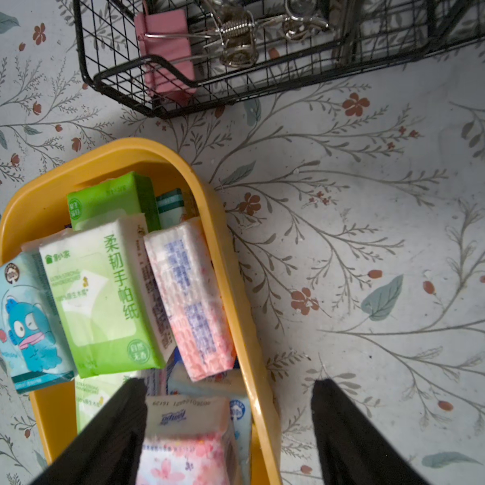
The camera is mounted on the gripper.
How far left or right should I steer the arm to line up with the pale blue packet near (22, 312)?
Options: 122 mm left | 122 mm right
Answer: 122 mm left
How far left or right should I steer the arm to line up with the green packet near (97, 265)?
Options: 71 mm left | 71 mm right
Answer: 71 mm left
How far left or right should I steer the arm to line up with the floral cloth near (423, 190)?
Options: 120 mm left | 120 mm right
Answer: 120 mm right
Project the fingertip-to-green packet near (97, 265) vector onto the approach axis: how long is it?
Options: 57 mm | 101 mm | 177 mm | 313 mm
Answer: 57 mm
Along the approach direction, how far is the pale blue packet near (22, 312) past the fingertips?
Options: 59 mm | 107 mm | 192 mm | 33 mm
Answer: 59 mm
How far in front of the end effector tip, along its axis, is the floral cloth?
Options: 105 mm | 49 mm | 23 mm | 11 mm
Answer: 105 mm
